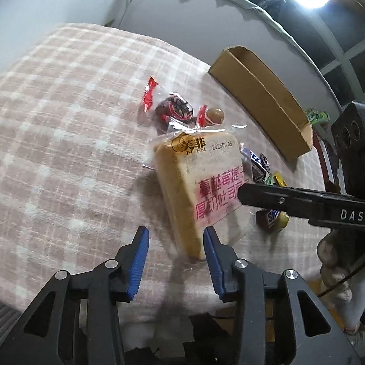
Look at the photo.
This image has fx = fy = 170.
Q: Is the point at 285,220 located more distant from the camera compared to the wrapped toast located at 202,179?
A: Yes.
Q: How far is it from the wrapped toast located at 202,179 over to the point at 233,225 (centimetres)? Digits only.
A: 6.1
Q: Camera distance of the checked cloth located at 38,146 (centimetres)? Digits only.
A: 12.3
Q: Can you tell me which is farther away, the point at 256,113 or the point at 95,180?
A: point at 256,113
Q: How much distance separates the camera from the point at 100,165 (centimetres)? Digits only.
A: 14.8
